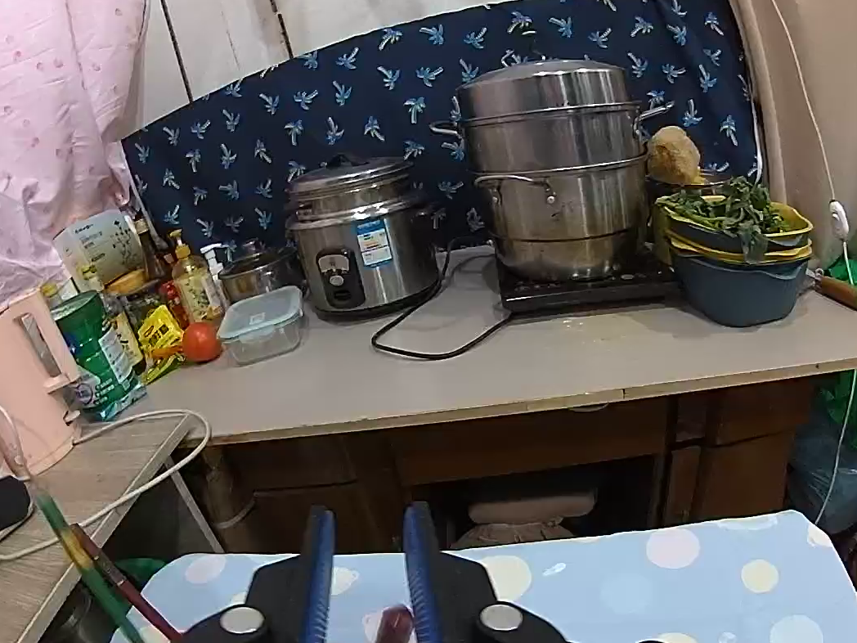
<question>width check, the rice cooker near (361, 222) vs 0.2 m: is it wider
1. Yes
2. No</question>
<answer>1</answer>
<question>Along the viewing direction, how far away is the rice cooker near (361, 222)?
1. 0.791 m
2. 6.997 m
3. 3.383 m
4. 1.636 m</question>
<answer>1</answer>
